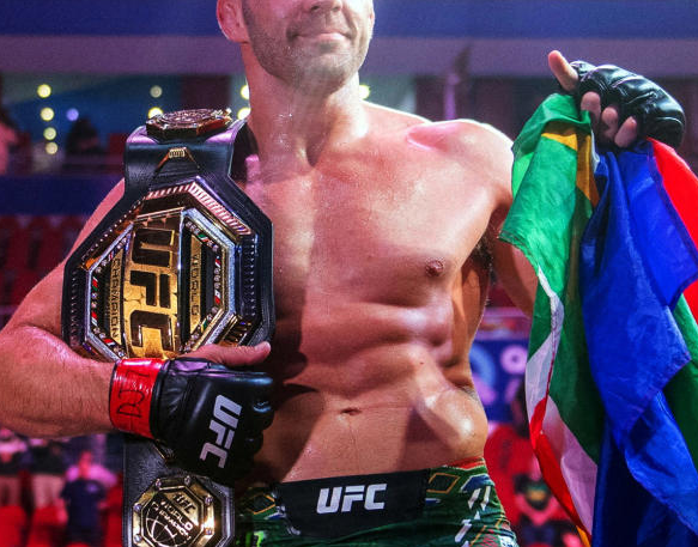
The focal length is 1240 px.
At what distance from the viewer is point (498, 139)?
2.39 meters

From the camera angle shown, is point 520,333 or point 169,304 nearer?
point 169,304

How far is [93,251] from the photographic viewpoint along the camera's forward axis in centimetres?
211

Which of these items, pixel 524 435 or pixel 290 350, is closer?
pixel 290 350

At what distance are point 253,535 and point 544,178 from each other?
2.57 feet

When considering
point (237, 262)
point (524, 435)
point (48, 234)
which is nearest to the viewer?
point (237, 262)

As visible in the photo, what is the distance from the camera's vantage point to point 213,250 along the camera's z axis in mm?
2039

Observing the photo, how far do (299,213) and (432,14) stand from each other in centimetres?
1134

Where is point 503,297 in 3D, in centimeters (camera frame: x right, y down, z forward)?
(150, 23, 1208)

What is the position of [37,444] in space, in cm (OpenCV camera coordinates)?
(-230, 127, 921)

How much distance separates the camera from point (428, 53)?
1368 centimetres

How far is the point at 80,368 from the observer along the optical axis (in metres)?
2.02

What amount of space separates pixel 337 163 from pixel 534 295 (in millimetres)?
436

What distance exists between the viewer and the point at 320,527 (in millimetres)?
2012

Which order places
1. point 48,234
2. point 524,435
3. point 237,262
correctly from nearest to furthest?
point 237,262
point 524,435
point 48,234

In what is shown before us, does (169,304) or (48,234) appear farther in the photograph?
(48,234)

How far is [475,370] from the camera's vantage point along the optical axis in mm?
9582

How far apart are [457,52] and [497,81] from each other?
5.14 feet

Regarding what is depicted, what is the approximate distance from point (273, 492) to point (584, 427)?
1.77 ft

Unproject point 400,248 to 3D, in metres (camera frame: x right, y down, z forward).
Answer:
(0.09, -0.04, 2.13)

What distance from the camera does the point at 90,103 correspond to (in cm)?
1609

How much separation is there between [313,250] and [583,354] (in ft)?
1.64

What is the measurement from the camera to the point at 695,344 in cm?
210
